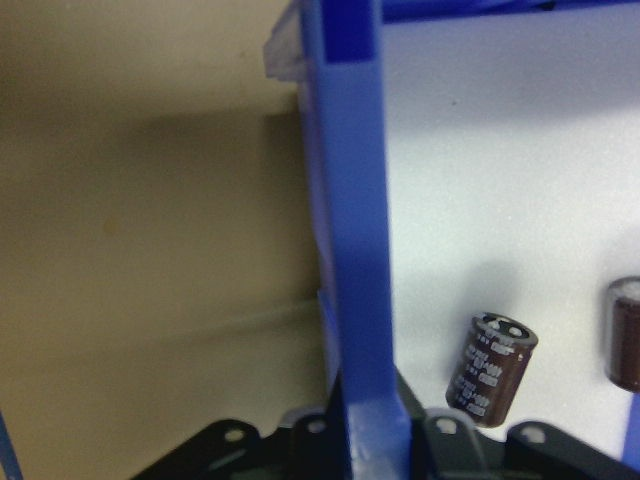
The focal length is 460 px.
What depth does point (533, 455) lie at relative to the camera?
0.10 metres

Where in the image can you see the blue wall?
[353, 251]
